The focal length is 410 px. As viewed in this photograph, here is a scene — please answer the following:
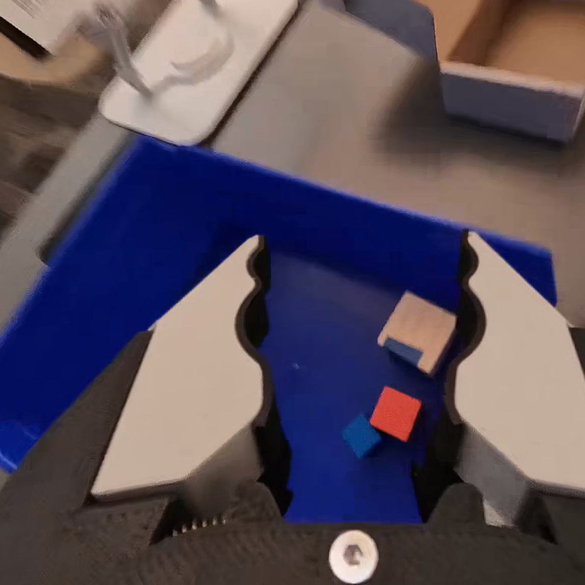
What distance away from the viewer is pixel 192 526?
0.237 ft

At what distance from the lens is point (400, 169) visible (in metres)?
0.331

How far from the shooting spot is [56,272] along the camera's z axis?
0.975 feet

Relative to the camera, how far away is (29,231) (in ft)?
1.605

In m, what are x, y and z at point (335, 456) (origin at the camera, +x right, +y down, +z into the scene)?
(0.033, 0.110, 0.284)

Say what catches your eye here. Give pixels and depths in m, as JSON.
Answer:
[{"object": "red cube", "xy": [394, 413], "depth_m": 0.249}, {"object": "blue bin", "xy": [175, 227], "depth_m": 0.355}, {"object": "large wooden cube", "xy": [416, 318], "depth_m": 0.247}, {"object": "small blue cube", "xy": [361, 435], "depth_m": 0.258}, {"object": "white mailer box", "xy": [533, 38], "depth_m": 0.315}]

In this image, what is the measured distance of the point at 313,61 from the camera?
0.411 meters

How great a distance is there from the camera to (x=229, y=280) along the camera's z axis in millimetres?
112

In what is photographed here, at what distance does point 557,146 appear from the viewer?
282mm

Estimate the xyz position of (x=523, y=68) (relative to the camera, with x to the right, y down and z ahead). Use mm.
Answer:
(200, -195, 311)

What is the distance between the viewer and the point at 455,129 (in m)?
0.322
